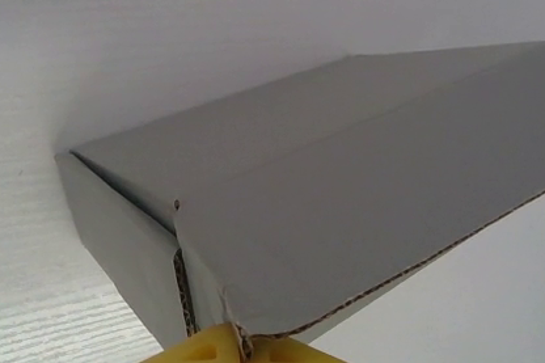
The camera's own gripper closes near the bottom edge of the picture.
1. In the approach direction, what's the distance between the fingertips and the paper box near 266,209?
0.8 in more.
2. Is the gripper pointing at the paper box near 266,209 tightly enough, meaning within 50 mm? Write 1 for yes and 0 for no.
1
